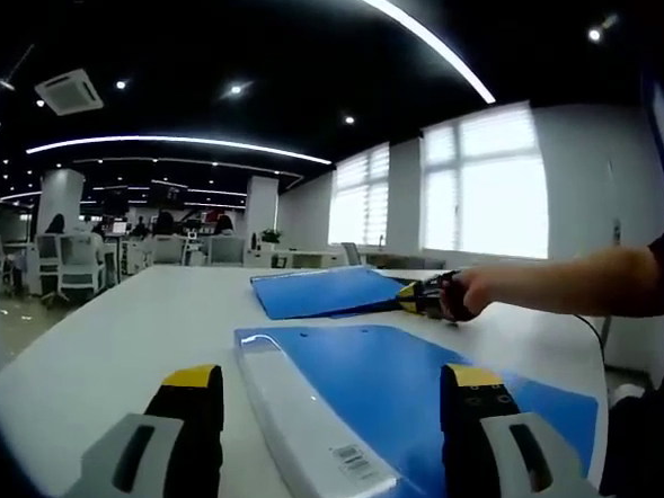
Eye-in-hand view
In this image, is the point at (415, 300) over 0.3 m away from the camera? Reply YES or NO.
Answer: YES
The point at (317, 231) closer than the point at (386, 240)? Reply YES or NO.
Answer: NO
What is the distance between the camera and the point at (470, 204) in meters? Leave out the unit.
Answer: 2.40
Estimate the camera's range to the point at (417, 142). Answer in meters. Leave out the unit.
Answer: 3.06
